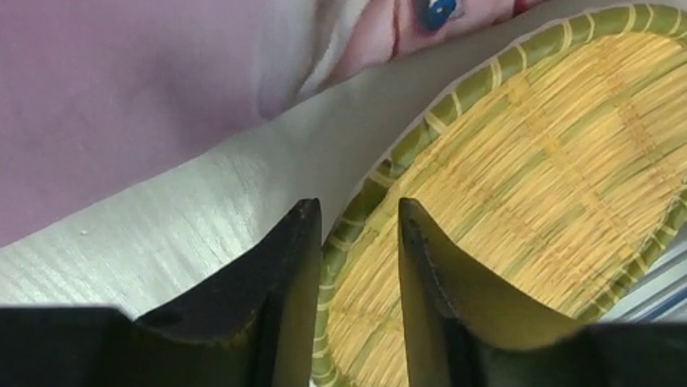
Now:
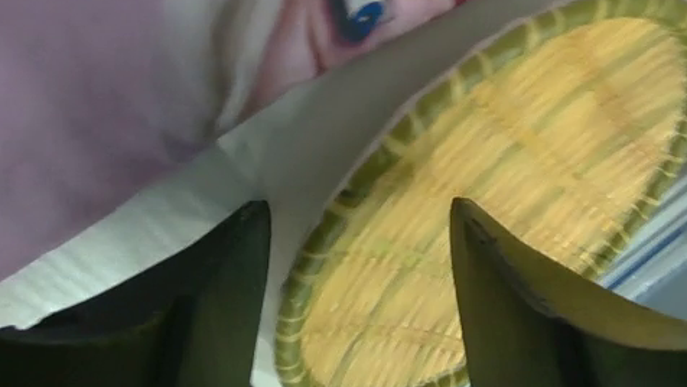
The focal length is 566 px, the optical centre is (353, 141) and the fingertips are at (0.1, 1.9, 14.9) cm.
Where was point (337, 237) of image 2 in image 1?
[374, 207]
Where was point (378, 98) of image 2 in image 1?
[433, 82]
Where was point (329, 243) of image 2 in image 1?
[368, 210]
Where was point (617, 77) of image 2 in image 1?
[641, 96]
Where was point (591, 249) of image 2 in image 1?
[607, 274]
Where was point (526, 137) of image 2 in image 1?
[552, 147]
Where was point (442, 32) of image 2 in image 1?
[497, 33]
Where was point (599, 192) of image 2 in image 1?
[619, 216]
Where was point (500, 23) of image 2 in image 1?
[541, 22]
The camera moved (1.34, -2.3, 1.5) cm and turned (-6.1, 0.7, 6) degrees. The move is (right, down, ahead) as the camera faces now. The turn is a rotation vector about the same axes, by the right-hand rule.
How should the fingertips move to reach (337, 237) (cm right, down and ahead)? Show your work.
Same point in image 1: (374, 207)
Lens distortion: small
With the camera's turn undone = (374, 207) rotated by (6.1, -0.7, -6) degrees = (371, 144)
Shift in y = 144 − 237 = -93 px
Pixels from centre = 144 − 141 = 3 px
Depth = (focal length × move down − pixels from centre × move ahead) / shift = (566 × (-2.3) − 3 × 1.5) / (-93) = (-1301.8 − 4.5) / (-93) = -1306.3 / (-93) = 14.0 cm
Right of the camera = (x − centre x) × depth / focal length = (337 − 353) × 14.0 / 566 = -0.4 cm
Down from the camera = (y − centre y) × depth / focal length = (237 − 141) × 14.0 / 566 = 2.4 cm
From the fingertips = (right, down, depth) − fingertips = (-0.4, 2.4, 14.0) − (0.1, 1.9, 14.9) = (-0.5, 0.5, -0.9) cm
Between the fingers? yes
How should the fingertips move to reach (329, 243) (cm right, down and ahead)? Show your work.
Same point in image 1: (368, 210)
Lens distortion: small
With the camera's turn undone = (368, 210) rotated by (6.1, -0.7, -6) degrees = (365, 148)
Shift in y = 148 − 243 = -95 px
Pixels from centre = 148 − 141 = 7 px
Depth = (focal length × move down − pixels from centre × move ahead) / shift = (566 × (-2.3) − 7 × 1.5) / (-95) = (-1301.8 − 10.5) / (-95) = -1312.3 / (-95) = 13.8 cm
Right of the camera = (x − centre x) × depth / focal length = (329 − 353) × 13.8 / 566 = -0.6 cm
Down from the camera = (y − centre y) × depth / focal length = (243 − 141) × 13.8 / 566 = 2.5 cm
From the fingertips = (right, down, depth) − fingertips = (-0.6, 2.5, 13.8) − (0.1, 1.9, 14.9) = (-0.7, 0.6, -1.1) cm
Between the fingers? yes
